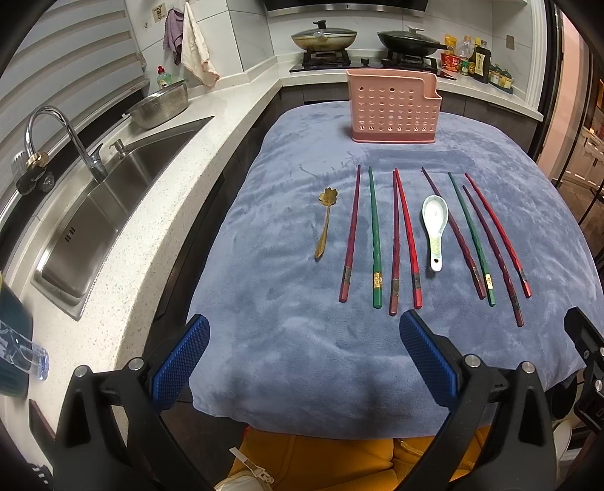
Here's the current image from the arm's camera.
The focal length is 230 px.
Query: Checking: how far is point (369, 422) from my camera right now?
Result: Approx. 15.1cm
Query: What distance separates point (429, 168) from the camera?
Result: Approx. 34.6cm
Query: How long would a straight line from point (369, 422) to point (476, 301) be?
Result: Approx. 17.1cm
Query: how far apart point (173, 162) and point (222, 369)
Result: Approx. 38.8cm
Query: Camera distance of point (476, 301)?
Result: Approx. 20.1cm
